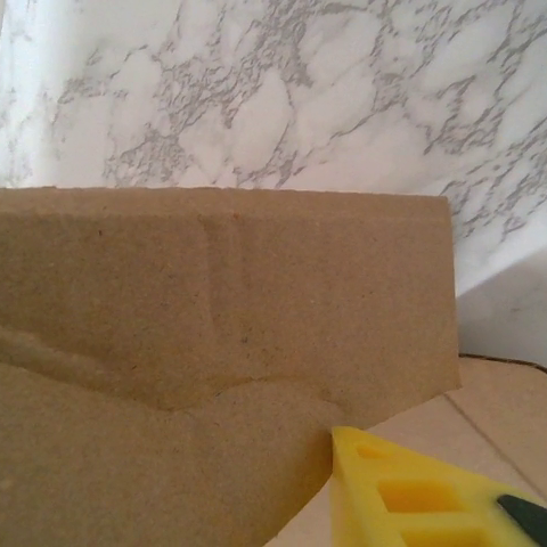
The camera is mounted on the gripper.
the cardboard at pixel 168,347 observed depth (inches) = 3
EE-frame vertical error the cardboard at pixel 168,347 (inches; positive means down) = -1
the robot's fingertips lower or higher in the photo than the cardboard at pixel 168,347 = lower
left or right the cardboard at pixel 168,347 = left
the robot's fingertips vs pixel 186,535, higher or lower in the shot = higher
